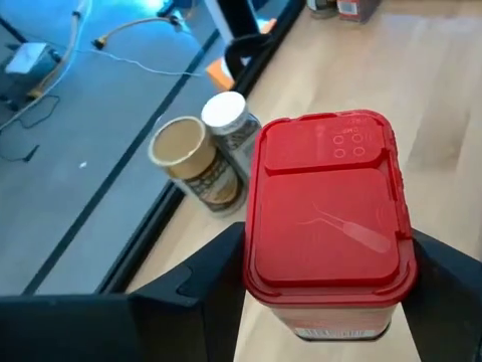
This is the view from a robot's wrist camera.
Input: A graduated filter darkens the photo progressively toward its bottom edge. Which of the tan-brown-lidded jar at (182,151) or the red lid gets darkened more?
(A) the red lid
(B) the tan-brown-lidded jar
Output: A
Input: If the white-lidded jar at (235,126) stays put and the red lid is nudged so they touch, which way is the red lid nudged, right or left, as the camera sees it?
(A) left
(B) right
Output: A
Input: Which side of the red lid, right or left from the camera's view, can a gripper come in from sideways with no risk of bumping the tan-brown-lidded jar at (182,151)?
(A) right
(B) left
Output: A
